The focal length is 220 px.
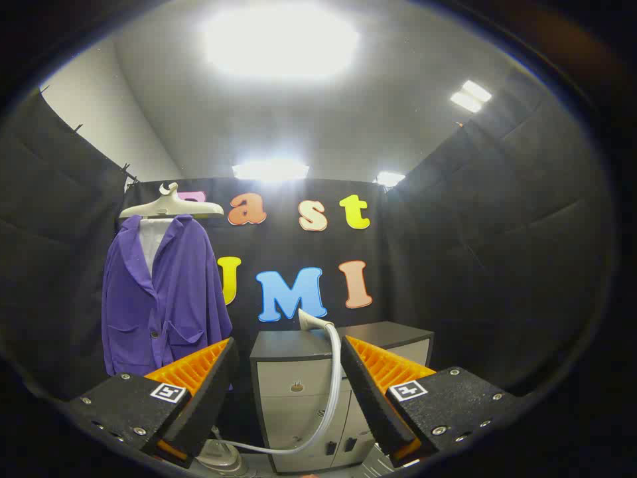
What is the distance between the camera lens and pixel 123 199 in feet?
3.311

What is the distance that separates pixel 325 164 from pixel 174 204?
3.035m

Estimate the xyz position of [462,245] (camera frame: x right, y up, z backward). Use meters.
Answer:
(0.605, -0.022, -0.767)

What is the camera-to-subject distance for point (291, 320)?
0.999m

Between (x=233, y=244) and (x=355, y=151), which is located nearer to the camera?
(x=233, y=244)

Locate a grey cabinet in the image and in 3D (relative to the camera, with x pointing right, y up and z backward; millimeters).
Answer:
(294,392), at (-42, -432, -408)

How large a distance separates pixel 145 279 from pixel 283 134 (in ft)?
8.910

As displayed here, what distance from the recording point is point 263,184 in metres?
1.339

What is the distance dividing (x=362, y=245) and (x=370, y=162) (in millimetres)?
2575

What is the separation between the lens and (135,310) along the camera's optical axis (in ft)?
1.262

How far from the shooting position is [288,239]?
1.189 metres

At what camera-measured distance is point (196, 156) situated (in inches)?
105.28

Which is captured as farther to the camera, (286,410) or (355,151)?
(355,151)

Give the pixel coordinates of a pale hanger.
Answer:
(170, 207)

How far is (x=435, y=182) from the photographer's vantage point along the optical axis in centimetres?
92.2

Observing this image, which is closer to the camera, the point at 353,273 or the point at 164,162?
the point at 353,273

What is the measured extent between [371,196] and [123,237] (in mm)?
1336

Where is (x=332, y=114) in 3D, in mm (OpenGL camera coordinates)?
(228, 1710, -2215)

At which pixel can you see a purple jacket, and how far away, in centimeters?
[164, 299], 42.2 centimeters

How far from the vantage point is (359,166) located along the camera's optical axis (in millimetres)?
3359
